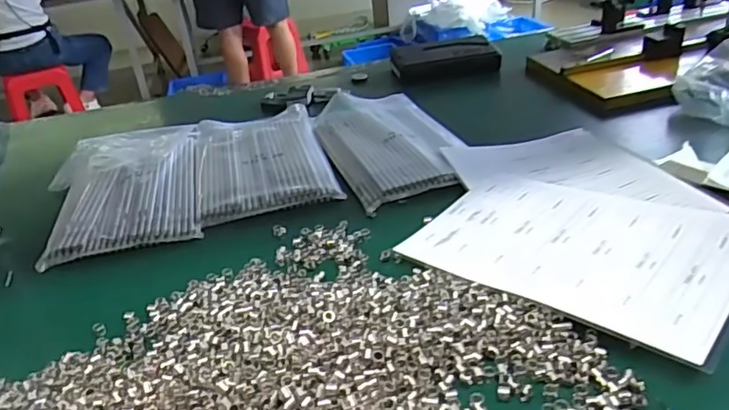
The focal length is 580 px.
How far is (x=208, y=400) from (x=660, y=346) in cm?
35.2

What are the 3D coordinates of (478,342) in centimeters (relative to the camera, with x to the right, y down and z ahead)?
(9.5, 11.5, 48.7)

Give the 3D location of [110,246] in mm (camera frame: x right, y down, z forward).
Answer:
(-305, 50, 699)

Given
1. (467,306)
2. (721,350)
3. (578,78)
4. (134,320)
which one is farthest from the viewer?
(578,78)

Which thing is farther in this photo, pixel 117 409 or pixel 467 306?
pixel 467 306

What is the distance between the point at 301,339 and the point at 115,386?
6.24 inches

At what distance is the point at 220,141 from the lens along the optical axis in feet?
3.028

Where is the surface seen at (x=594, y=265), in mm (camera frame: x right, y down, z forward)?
(216, 57, 548)

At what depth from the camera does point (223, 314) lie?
56.3cm

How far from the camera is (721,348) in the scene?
447 mm

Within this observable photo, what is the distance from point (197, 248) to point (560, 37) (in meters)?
0.933

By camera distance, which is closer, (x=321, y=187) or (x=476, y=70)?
(x=321, y=187)

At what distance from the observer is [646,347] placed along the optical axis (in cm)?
46.0

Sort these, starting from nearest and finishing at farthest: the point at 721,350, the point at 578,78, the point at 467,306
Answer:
the point at 721,350 → the point at 467,306 → the point at 578,78

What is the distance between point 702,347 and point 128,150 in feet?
2.594

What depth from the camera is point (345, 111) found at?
0.979 metres

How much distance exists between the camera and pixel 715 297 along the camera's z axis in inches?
19.13

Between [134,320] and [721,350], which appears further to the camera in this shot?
[134,320]

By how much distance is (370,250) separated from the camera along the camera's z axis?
64.2 centimetres

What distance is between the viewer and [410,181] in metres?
0.751

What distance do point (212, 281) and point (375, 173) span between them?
267 mm

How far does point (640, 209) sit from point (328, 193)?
1.209 feet

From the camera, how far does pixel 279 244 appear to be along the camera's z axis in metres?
0.668
